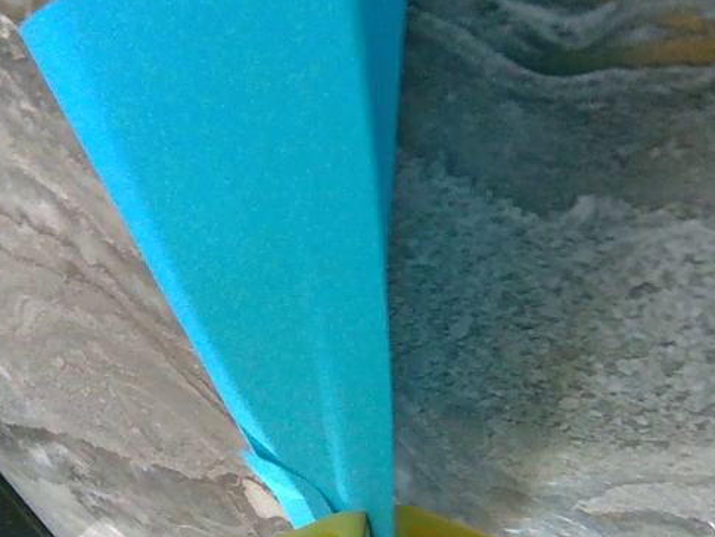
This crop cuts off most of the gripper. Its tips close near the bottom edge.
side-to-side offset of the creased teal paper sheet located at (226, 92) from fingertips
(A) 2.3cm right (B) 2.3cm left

(B)

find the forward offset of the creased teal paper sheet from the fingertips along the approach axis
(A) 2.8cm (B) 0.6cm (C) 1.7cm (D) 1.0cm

(A)

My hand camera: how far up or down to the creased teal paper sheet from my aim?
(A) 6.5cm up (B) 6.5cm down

(A)

